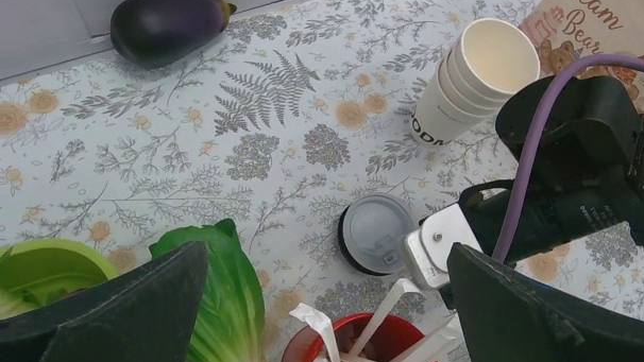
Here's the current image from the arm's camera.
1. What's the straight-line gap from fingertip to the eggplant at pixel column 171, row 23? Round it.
It measures 41 cm.
